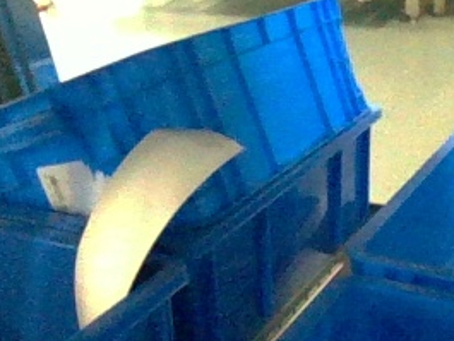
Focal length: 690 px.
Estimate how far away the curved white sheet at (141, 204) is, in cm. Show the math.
Real size ≈ 16.8 cm
Edges: (75, 288), (200, 131)
Size in pixels = √((200 - 75)² + (288 - 131)²) = 201 px
Depth = focal length · real size / size in pixels = 690 · 16.8 / 201 = 57.7 cm
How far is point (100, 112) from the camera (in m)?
0.616
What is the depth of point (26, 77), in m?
0.940
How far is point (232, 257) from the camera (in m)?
0.656
